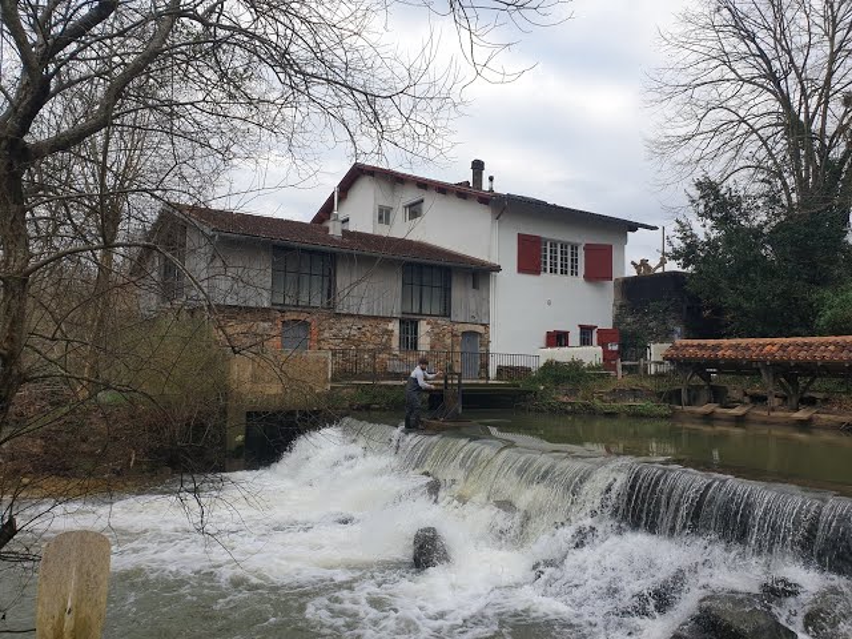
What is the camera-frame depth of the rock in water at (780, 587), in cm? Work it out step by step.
Edge pixels: (760, 587), (801, 588)
Real span parallel to the image plane ≈ 37.7 cm
Span in pixels = √((801 − 760)² + (588 − 587)²) = 41 px
Focal length ≈ 670 px
Depth = focal length × real span ÷ span in pixels = 670 × 37.7 ÷ 41 = 616.1 cm
